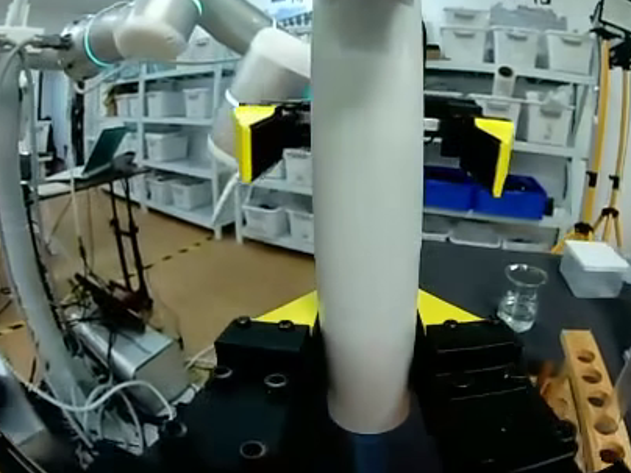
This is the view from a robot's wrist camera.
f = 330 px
The distance from the camera to point (245, 230) is 2.54 metres.
From point (171, 334) to point (611, 120) it is 3.01 metres.
In camera coordinates, point (578, 74) has a depth of 1.19 metres.
Given point (611, 120) and point (172, 352), the farther one from the lens is point (611, 120).
Seen from the camera, point (483, 241) lies at a depth of 1.90 metres.
Between point (552, 180) and point (171, 334), the one closer to the camera is point (171, 334).
